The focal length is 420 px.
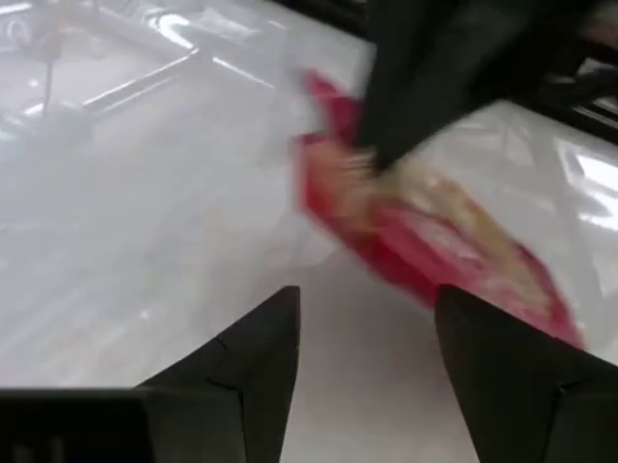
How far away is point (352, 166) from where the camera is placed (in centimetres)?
11.1

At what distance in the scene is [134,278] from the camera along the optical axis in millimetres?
168

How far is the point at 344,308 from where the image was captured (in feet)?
0.598

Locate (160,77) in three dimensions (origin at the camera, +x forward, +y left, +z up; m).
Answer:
(0.286, 0.100, 0.104)

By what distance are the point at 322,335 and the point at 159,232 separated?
0.085 meters

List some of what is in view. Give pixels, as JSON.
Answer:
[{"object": "bag", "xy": [429, 238]}]

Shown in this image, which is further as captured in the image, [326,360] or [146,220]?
[146,220]

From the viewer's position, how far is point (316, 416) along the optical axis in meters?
0.145

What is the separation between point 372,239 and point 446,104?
0.048 meters

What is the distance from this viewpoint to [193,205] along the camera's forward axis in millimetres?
206

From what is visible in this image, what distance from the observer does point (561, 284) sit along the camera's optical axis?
0.229m

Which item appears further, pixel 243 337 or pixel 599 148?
pixel 599 148

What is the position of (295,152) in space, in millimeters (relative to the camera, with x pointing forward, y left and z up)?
(262, 8, 49)

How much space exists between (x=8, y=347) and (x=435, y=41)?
160 millimetres

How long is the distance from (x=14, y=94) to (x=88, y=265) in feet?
0.434

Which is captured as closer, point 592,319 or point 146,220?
point 146,220

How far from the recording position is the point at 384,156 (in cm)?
11.6

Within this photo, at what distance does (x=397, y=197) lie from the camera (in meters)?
0.124
